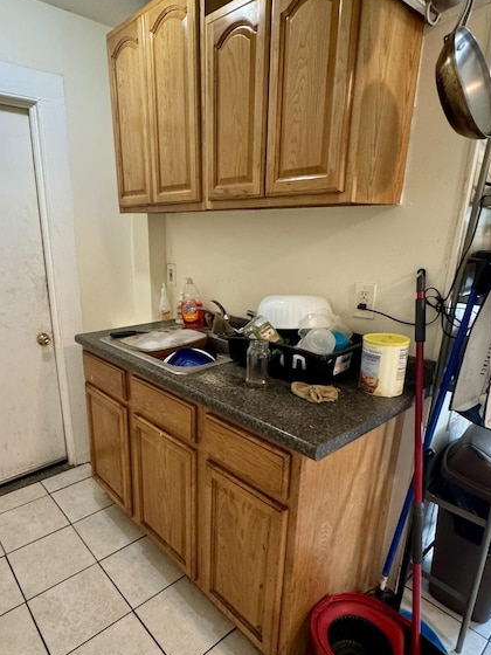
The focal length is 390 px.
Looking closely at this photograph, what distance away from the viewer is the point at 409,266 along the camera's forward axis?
56.8 inches

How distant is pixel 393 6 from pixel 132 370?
139cm

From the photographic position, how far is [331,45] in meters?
1.21

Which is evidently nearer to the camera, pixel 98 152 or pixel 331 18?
pixel 331 18

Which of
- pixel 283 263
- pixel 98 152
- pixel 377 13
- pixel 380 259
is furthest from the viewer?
pixel 98 152

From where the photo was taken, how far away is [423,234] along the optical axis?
1.40 meters

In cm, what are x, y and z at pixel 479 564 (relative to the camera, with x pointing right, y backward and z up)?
(74, -129, -76)

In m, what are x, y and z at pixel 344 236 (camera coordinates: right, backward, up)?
(0.37, -1.59, 0.34)

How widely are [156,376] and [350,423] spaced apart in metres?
0.69

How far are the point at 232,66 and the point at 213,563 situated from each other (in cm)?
176

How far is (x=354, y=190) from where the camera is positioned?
4.10ft

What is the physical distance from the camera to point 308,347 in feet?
4.47

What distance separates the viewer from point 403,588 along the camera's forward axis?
145 centimetres

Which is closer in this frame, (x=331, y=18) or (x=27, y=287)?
(x=331, y=18)

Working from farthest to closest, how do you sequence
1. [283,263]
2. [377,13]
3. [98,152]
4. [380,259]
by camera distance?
[98,152] > [283,263] > [380,259] > [377,13]

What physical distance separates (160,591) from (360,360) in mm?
1221

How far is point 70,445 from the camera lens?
228cm

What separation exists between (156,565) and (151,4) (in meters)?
2.36

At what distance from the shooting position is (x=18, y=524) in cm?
180

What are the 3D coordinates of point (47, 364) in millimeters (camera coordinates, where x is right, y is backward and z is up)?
(-1161, -2157, -221)

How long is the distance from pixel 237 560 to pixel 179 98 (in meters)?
1.74

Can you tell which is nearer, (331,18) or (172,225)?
(331,18)

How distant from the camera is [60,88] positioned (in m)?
1.95
